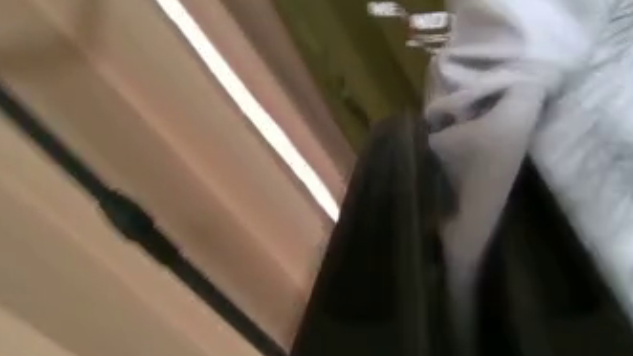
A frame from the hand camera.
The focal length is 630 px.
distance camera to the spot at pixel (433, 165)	0.111 metres
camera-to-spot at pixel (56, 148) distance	0.594 metres
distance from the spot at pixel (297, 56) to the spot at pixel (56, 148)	0.354 metres
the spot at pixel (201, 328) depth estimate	1.061 metres
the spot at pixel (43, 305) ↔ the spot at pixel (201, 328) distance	0.268 metres
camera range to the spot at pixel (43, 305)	0.866 metres
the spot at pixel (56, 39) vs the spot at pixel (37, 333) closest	the spot at pixel (56, 39)
